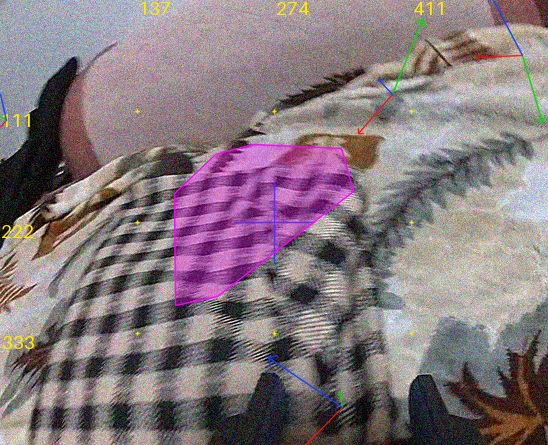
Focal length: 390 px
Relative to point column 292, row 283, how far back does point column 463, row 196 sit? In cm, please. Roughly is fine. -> 7
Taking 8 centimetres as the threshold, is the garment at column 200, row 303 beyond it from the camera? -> yes
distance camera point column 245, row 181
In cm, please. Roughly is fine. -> 30
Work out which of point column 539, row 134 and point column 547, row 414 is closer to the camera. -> point column 547, row 414
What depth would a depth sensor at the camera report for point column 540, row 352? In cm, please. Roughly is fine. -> 15
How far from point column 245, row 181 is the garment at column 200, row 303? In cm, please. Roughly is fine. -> 13
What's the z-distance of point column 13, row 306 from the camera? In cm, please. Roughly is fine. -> 43
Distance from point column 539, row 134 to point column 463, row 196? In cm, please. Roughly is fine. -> 12
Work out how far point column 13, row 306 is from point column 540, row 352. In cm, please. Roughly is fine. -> 56
